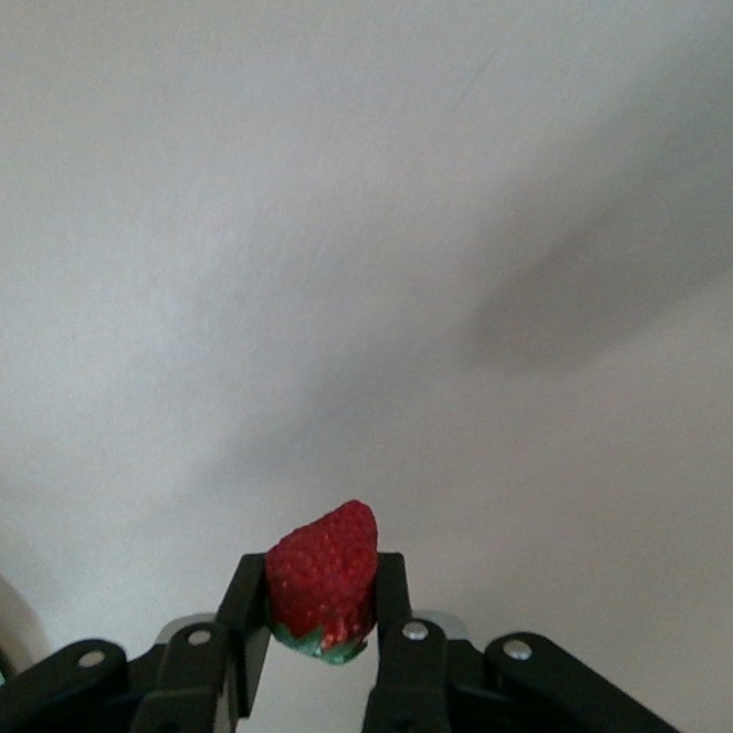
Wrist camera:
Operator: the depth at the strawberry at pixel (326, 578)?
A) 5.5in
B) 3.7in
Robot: A) 5.5in
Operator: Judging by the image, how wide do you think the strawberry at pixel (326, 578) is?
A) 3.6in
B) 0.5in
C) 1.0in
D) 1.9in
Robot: C) 1.0in
